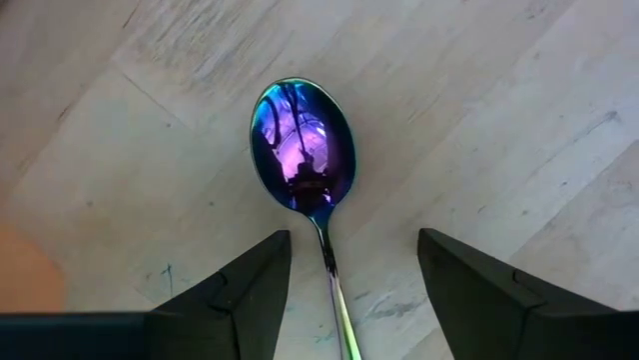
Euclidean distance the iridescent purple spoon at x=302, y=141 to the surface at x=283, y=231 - 1 inch
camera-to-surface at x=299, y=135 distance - 3 inches
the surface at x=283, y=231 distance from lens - 4 inches
